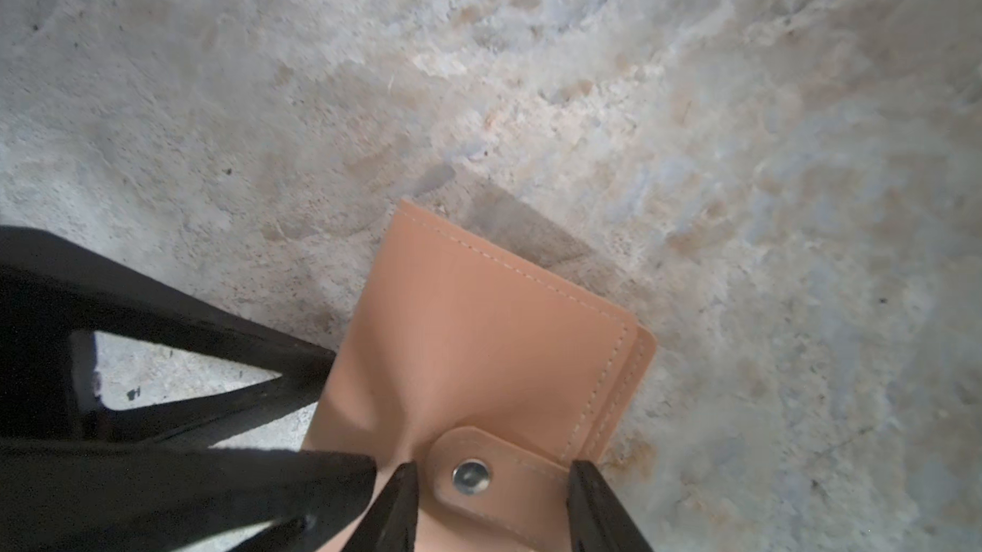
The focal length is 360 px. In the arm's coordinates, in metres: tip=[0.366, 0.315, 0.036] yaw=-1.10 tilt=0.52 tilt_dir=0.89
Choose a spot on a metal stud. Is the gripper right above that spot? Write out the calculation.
Metal stud: at (471, 475)
Going straight down, the gripper lands at: (501, 453)
Gap right in the image ≈ -0.001 m
Gap up in the image ≈ 0.006 m, after correcting for the viewing angle (in raw pixels, the point is below the landing spot)
Image right, in the arm's axes = (cos(yaw), sin(yaw)) = (cos(-1.10), sin(-1.10)) = (0.454, -0.891)
Image up, in the arm's axes = (-sin(yaw), cos(yaw)) = (0.891, 0.454)
Move = gap right × image right + gap up × image up = -0.001 × (0.454, -0.891) + 0.006 × (0.891, 0.454) = (0.005, 0.004) m
Goal = tip + move = (0.366, 0.315) + (0.005, 0.004) = (0.371, 0.319) m
Length of the move = √(0.005² + 0.004²) = 0.006 m
Lined up (within 0.02 m)? 0.006 < 0.02, so yes
